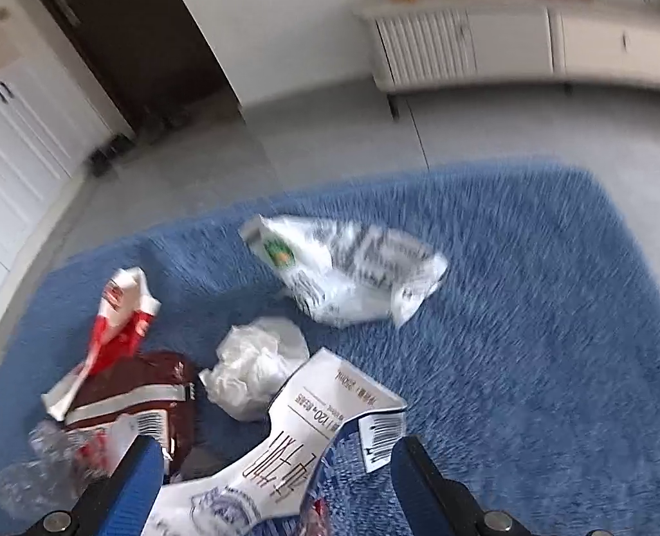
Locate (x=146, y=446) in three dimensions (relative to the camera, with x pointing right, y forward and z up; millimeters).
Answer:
(-48, 89, -46)

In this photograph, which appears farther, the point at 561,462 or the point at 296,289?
the point at 296,289

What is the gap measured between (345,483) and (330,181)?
1.064m

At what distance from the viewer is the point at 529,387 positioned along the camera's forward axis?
17.7 cm

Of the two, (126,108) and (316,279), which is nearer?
(316,279)

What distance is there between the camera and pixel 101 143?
2111 mm

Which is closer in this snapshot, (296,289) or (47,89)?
(296,289)

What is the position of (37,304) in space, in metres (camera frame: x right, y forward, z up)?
(-0.333, 0.364, -0.028)

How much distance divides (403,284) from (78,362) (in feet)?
0.885

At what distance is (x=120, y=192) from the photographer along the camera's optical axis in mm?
1715

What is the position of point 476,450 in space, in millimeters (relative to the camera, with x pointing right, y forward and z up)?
(72, 164, -83)

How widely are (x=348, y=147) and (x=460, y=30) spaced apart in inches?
22.23

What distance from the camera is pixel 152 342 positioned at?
0.877 ft

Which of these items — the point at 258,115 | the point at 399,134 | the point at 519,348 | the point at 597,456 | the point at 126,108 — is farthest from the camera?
the point at 126,108

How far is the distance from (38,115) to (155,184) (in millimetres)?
985

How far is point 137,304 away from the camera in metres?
0.258

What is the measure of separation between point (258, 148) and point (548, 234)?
1395mm

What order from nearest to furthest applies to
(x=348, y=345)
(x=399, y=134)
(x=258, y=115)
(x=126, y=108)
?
(x=348, y=345) < (x=399, y=134) < (x=258, y=115) < (x=126, y=108)

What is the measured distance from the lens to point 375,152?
1219 millimetres

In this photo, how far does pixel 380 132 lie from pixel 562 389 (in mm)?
1247

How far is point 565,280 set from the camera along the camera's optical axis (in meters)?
0.211

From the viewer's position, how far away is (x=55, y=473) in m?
0.156

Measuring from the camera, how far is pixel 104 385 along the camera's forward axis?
22.1cm
